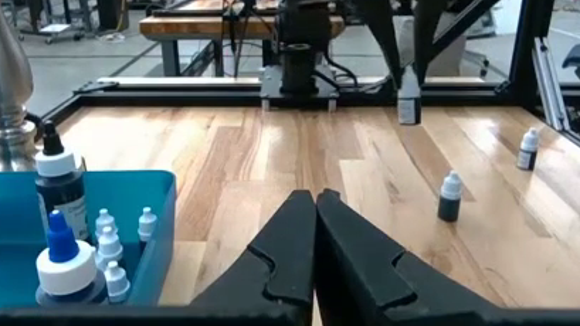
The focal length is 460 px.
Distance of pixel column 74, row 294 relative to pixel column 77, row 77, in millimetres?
~3704 millimetres
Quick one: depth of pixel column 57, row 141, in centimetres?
~36 centimetres
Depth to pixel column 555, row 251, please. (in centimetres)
~40 centimetres
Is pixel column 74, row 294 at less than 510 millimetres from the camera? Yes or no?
Yes
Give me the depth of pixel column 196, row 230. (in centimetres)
~45 centimetres
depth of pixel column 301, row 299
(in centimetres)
~6 centimetres
